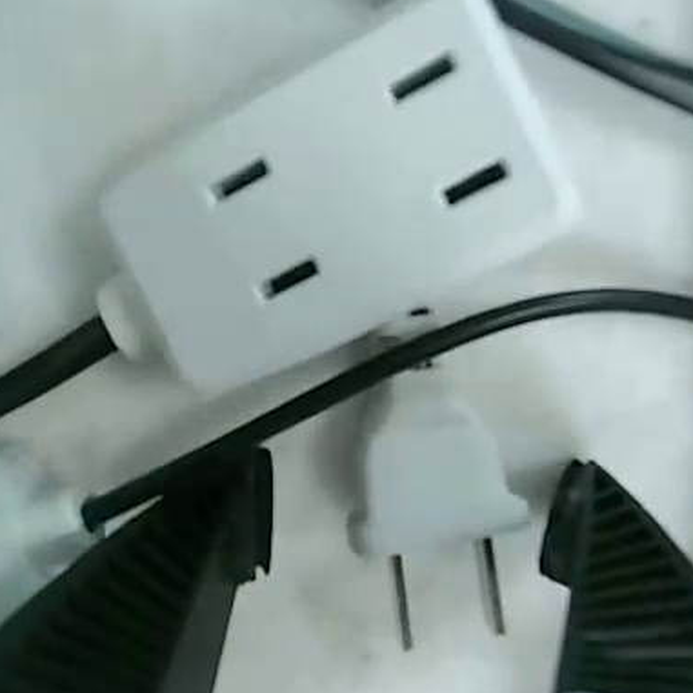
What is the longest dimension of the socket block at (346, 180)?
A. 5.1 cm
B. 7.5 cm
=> A. 5.1 cm
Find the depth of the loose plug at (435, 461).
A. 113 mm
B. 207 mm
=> A. 113 mm
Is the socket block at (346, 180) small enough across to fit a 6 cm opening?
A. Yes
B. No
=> A. Yes
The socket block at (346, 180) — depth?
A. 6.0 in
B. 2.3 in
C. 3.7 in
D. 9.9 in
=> C. 3.7 in
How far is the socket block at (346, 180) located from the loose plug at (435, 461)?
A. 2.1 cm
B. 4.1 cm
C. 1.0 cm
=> B. 4.1 cm
